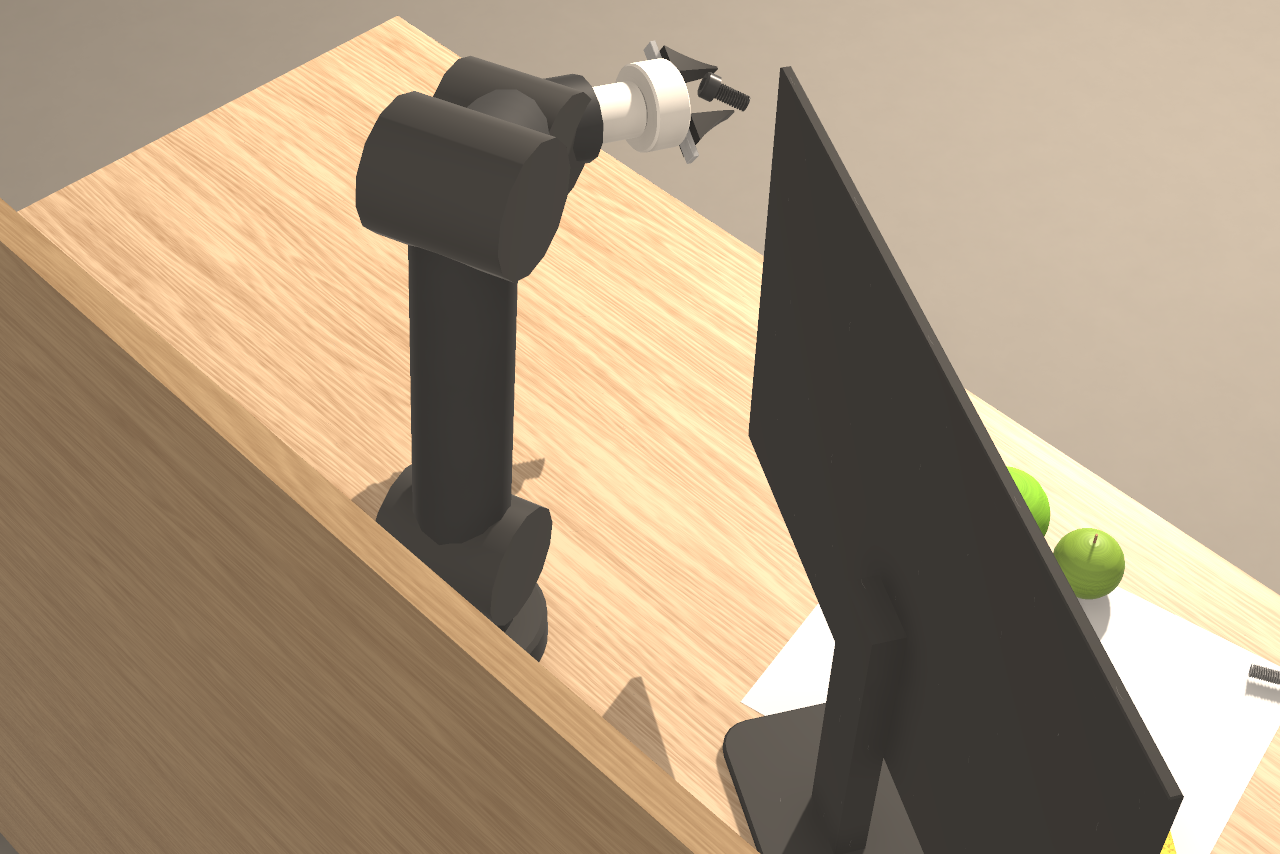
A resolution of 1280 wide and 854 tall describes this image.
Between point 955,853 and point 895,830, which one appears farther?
point 895,830

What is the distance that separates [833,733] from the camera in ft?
4.562

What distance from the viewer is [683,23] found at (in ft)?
11.071

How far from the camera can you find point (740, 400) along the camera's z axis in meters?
1.797

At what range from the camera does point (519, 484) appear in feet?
5.643

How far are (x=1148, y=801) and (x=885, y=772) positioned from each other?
0.577 meters

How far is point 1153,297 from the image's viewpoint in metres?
2.902

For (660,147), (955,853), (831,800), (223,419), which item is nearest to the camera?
(223,419)

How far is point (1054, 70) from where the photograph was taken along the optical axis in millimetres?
3298

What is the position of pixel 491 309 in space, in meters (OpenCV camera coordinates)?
(-0.103, -0.082, 1.315)

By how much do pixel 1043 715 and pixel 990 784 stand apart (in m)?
0.121

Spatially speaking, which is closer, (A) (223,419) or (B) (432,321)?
(A) (223,419)

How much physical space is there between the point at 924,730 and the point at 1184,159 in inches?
82.78

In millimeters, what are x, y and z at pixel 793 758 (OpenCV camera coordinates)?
(123, 265, 1512)

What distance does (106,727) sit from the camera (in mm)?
1509

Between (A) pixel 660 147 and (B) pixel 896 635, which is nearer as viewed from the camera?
(B) pixel 896 635

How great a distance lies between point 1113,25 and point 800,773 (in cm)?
225.6

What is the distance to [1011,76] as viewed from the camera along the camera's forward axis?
328.3 cm

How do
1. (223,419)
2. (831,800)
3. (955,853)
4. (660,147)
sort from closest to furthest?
(223,419) → (955,853) → (831,800) → (660,147)

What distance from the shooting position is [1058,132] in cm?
317.8

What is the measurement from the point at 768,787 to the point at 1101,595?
1.141 ft

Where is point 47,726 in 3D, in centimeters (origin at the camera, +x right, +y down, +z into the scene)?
(-52.8, 26.7, 168.5)

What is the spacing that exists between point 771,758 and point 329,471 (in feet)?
1.633
